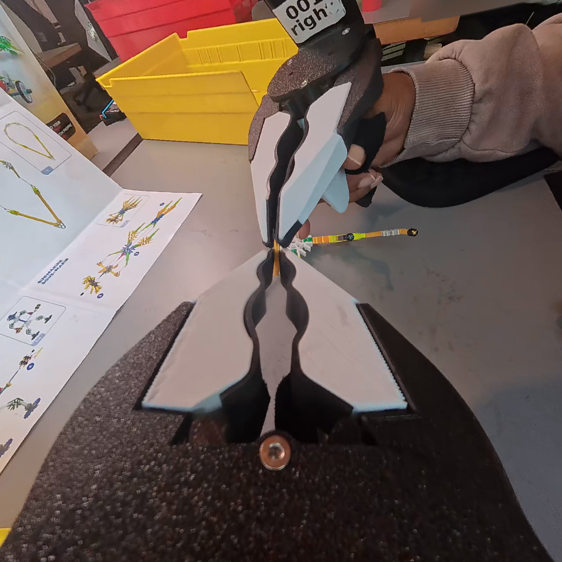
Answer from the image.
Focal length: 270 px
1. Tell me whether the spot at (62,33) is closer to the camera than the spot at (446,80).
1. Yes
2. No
2
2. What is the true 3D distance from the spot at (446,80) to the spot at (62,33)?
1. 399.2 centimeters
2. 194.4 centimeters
1
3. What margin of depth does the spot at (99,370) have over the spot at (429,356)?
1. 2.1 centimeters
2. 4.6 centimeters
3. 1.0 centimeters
2
